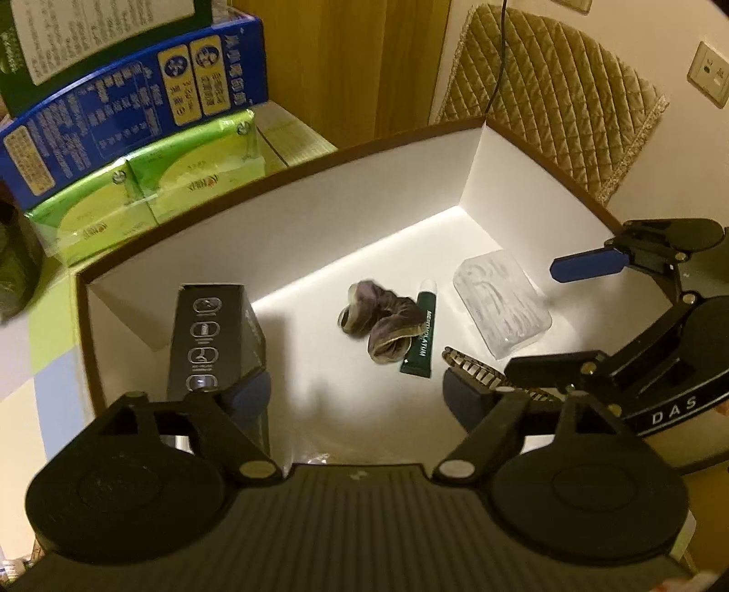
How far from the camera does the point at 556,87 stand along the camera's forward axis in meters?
0.448

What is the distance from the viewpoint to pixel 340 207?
0.247 meters

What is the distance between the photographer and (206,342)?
172 millimetres

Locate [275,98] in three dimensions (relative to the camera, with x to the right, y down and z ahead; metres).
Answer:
(-0.138, -0.324, 0.493)

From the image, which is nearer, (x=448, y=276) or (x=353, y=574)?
(x=353, y=574)

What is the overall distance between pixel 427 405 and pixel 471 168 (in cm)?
22.4

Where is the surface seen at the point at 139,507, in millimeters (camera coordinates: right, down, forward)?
(-39, 39, 42)

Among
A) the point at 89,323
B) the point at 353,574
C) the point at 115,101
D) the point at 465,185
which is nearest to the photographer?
the point at 353,574

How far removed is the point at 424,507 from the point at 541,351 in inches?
10.18

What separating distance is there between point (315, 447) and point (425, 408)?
84 mm

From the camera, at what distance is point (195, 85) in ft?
0.754

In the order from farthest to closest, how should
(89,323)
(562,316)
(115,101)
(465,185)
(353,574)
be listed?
(465,185) → (562,316) → (115,101) → (89,323) → (353,574)

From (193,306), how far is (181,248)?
0.122 ft

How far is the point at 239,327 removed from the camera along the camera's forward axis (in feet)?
0.592

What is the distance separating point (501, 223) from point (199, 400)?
0.303 metres

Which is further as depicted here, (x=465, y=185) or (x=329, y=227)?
(x=465, y=185)

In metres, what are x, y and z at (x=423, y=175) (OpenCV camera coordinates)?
(0.056, -0.098, 0.274)

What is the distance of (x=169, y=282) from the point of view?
20.0cm

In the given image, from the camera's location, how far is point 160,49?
185 mm

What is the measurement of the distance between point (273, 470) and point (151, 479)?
0.026 metres

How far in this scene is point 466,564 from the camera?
37 mm

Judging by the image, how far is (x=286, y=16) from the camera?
384 millimetres

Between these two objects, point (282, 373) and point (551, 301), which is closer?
point (282, 373)
